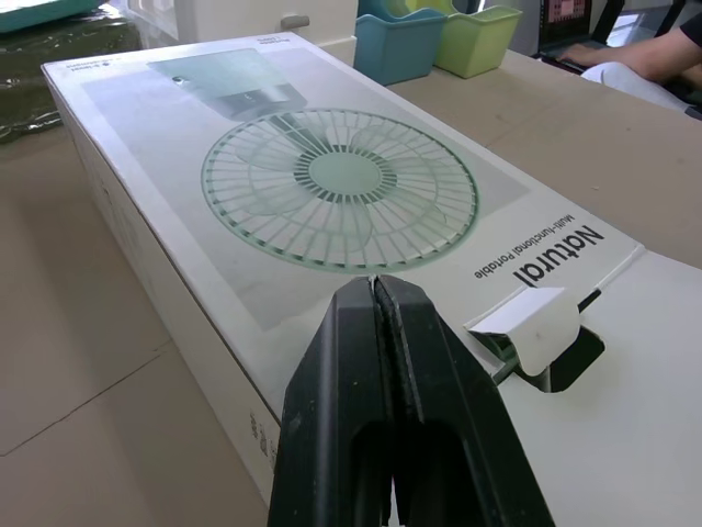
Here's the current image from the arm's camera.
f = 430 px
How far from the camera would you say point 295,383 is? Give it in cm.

roughly 6.8 cm

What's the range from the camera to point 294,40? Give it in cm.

roughly 28.2 cm

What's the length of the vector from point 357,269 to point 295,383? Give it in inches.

roughly 3.1 in

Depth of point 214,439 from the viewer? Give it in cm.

roughly 17.8 cm

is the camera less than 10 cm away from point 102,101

no

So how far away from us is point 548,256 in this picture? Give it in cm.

roughly 16.0 cm

